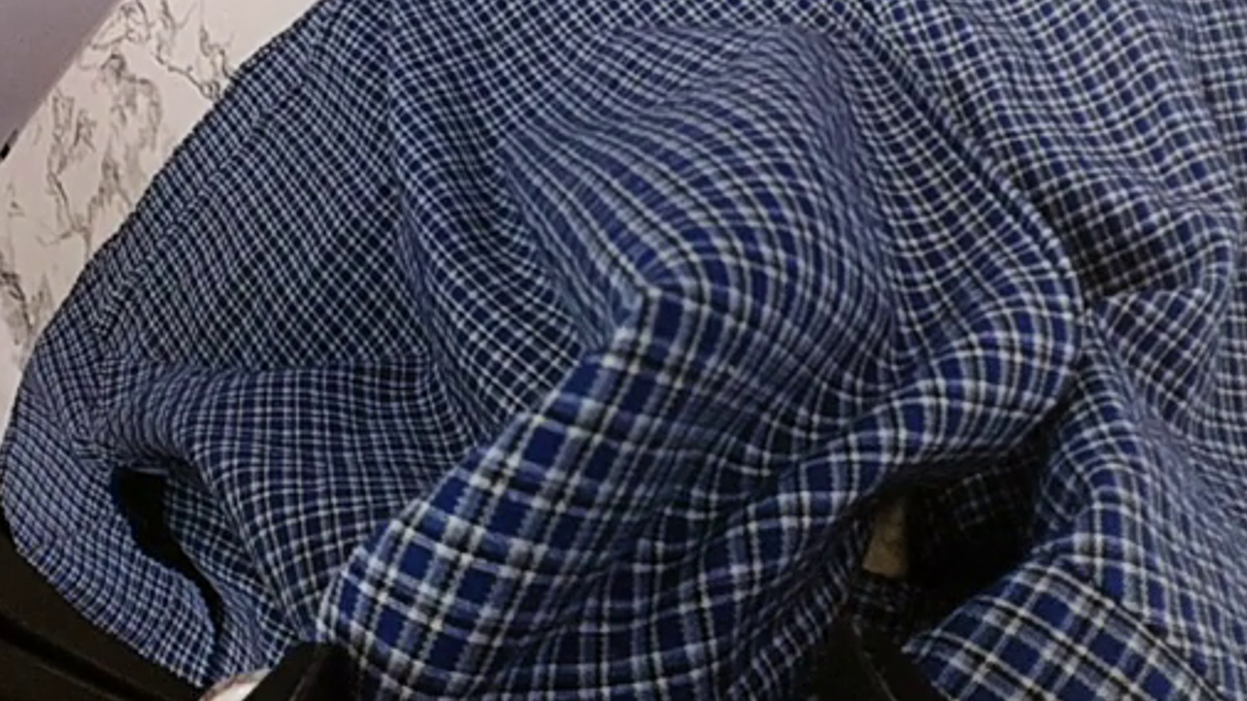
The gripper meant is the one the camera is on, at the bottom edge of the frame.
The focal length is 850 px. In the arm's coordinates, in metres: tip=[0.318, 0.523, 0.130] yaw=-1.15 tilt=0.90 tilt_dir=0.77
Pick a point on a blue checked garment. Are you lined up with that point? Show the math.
Blue checked garment: pixel (603, 492)
Spot straight below the gripper: (574, 682)
Error right in the image ≈ 0.008 m
Error up in the image ≈ 0.023 m
Image right, in the arm's axes = (cos(yaw), sin(yaw)) = (cos(-1.15), sin(-1.15)) = (0.408, -0.913)
Image up, in the arm's axes = (-sin(yaw), cos(yaw)) = (0.913, 0.408)
Move = error right × image right + error up × image up = 0.008 × (0.408, -0.913) + 0.023 × (0.913, 0.408) = (0.024, 0.002) m
Goal = tip + move = (0.318, 0.523) + (0.024, 0.002) = (0.342, 0.525) m
Distance to move = √(0.024² + 0.002²) = 0.024 m
Lined up (within 0.02 m)? 0.024 ≥ 0.02, so no
